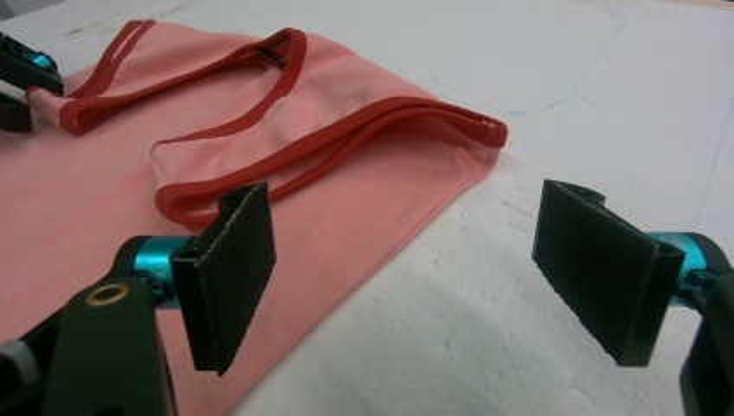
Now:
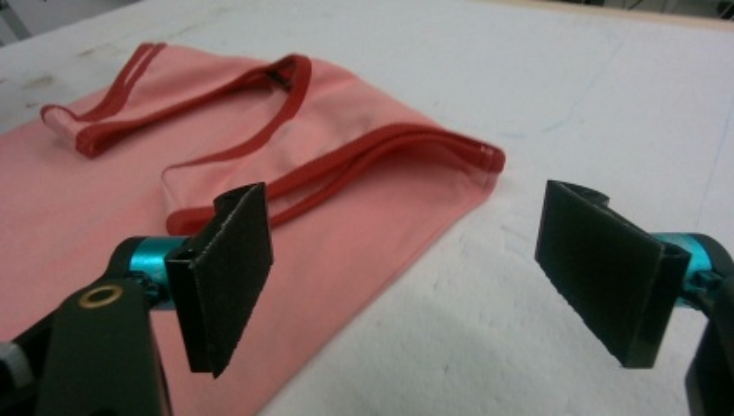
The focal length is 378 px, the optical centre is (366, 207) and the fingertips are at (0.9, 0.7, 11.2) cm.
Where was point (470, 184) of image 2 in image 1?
[470, 159]
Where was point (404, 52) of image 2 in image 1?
[402, 30]
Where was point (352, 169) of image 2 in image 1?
[349, 143]
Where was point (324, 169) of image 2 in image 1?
[320, 143]
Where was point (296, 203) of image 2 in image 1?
[292, 179]
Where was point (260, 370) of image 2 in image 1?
[254, 346]
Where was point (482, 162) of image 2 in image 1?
[483, 136]
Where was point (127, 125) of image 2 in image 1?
[113, 101]
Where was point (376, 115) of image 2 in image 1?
[374, 89]
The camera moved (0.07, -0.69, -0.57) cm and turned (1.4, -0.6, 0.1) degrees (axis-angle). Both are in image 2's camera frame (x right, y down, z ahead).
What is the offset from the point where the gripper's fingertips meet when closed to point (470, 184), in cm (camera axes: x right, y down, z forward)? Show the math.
Same point in image 1: (470, 159)
Lens distortion: small
With the camera's turn undone = (470, 159) rotated by (-1.4, 0.6, -0.1) degrees = (474, 168)
Disparity in y = 168 - 184 = -16 px
Pixels from centre = 168 - 207 = -39 px
Depth = (focal length * move down - pixels from centre * move ahead) / disparity = (378 * (-0.69) - (-39) * (-0.57)) / (-16) = (-260.82 - 22.23) / (-16) = -283.05 / (-16) = 17.7 cm
Right of the camera = (x - centre x) * depth / focal length = (470 - 366) * 17.7 / 378 = 4.9 cm
Down from the camera = (y - centre y) * depth / focal length = (184 - 207) * 17.7 / 378 = -1.1 cm
Offset = (right, down, depth) - fingertips = (4.9, -1.1, 17.7) - (0.9, 0.7, 11.2) = (4.0, -1.8, 6.5) cm
Between the fingers? no
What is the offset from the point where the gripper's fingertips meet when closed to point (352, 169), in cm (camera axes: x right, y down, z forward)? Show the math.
Same point in image 1: (349, 143)
Lens distortion: small
With the camera's turn undone = (349, 143) rotated by (-1.4, 0.6, -0.1) degrees = (353, 153)
Disparity in y = 153 - 169 = -16 px
Pixels from centre = 153 - 207 = -54 px
Depth = (focal length * move down - pixels from centre * move ahead) / disparity = (378 * (-0.69) - (-54) * (-0.57)) / (-16) = (-260.82 - 30.78) / (-16) = -291.6 / (-16) = 18.2 cm
Right of the camera = (x - centre x) * depth / focal length = (352 - 366) * 18.2 / 378 = -0.7 cm
Down from the camera = (y - centre y) * depth / focal length = (169 - 207) * 18.2 / 378 = -1.8 cm
Offset = (right, down, depth) - fingertips = (-0.7, -1.8, 18.2) - (0.9, 0.7, 11.2) = (-1.6, -2.5, 7.0) cm
Between the fingers? no
